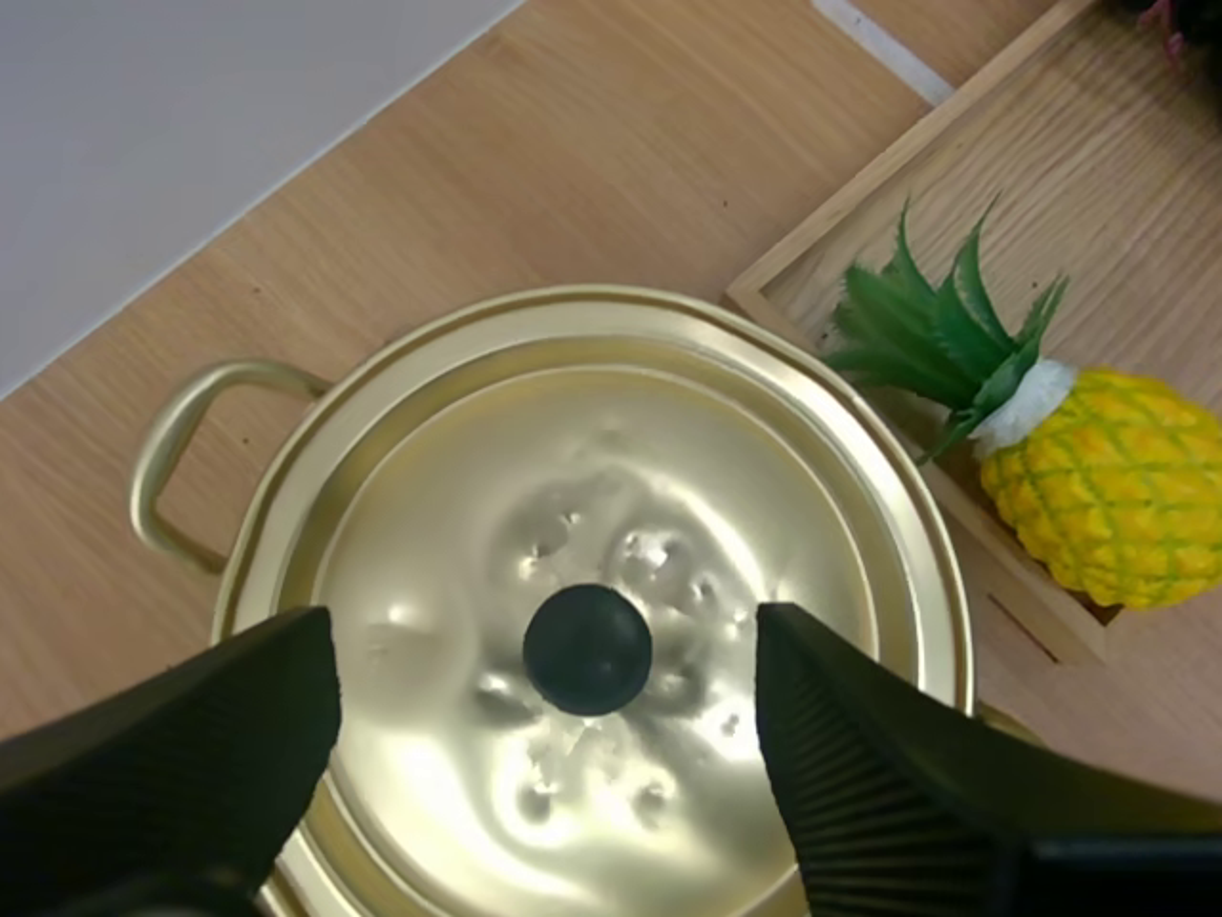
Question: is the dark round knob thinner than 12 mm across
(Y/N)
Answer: N

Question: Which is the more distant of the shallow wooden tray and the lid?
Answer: shallow wooden tray

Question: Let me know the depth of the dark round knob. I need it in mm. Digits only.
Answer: 154

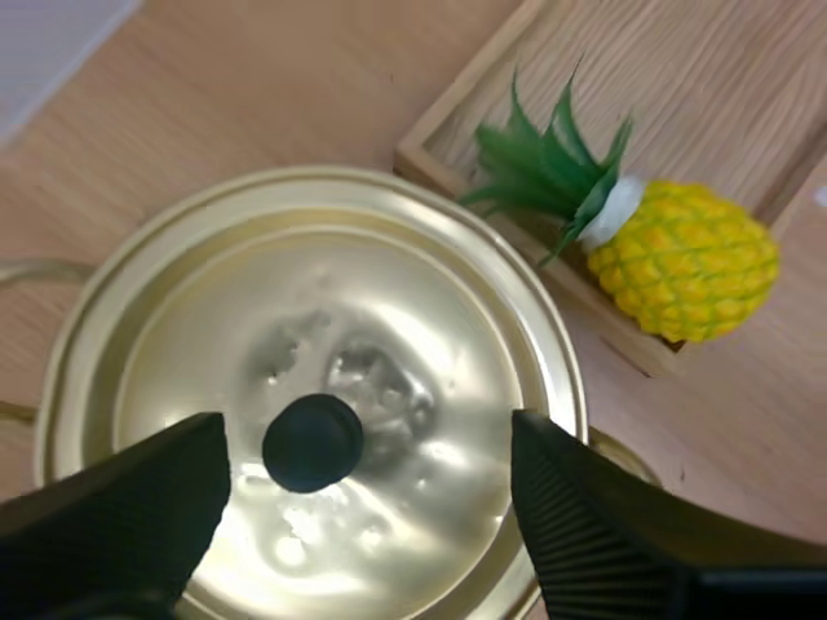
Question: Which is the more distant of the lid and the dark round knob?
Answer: lid

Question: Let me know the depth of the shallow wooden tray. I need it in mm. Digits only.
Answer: 249

